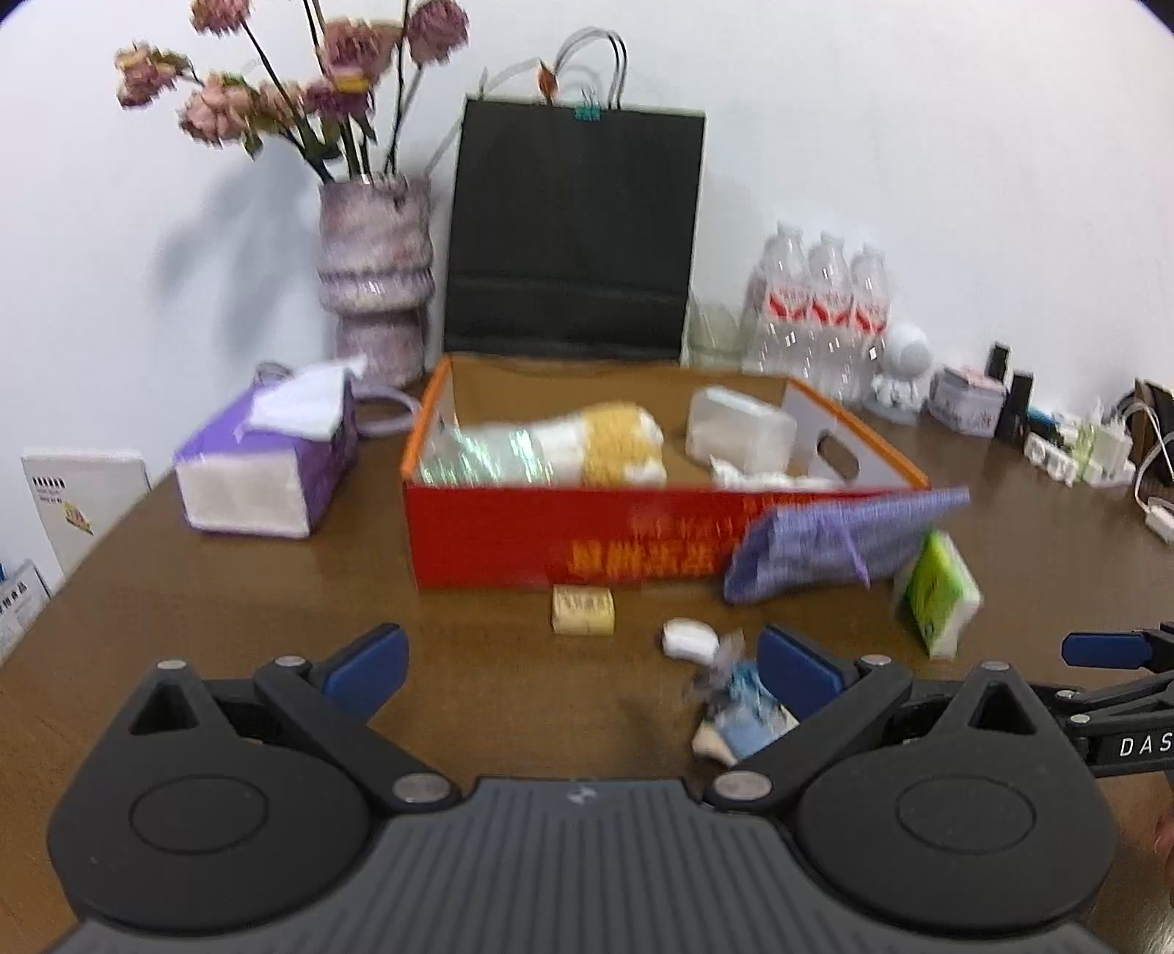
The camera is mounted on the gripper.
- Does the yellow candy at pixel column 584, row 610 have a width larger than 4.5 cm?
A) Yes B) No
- B)
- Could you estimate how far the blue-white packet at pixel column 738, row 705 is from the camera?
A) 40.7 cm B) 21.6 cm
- B)
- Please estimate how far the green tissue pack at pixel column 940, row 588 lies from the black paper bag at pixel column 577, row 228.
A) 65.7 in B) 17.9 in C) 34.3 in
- B)
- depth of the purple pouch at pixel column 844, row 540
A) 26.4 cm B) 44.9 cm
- A)
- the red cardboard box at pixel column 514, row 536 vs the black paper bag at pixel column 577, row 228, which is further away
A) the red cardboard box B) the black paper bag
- B)
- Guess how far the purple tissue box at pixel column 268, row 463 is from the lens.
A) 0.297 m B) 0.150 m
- A)
